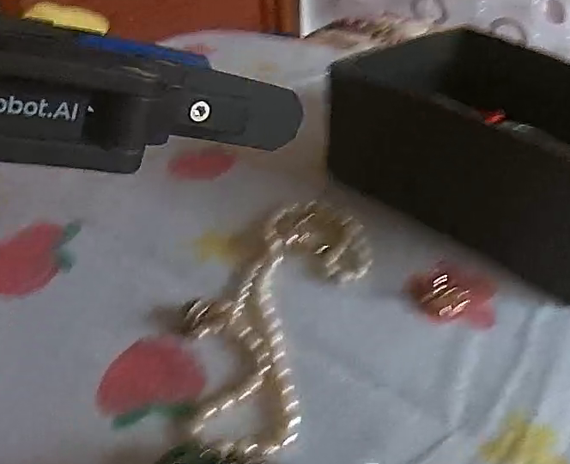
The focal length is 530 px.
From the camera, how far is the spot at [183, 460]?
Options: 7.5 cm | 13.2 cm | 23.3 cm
13.2 cm
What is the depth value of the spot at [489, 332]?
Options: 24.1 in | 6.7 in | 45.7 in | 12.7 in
6.7 in
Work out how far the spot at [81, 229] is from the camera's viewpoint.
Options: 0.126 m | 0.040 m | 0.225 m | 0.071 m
0.225 m
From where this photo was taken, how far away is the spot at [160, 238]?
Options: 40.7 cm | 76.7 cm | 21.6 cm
21.6 cm
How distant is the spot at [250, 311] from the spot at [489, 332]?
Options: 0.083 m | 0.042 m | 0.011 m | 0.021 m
0.083 m
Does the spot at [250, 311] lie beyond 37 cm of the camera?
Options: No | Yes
No
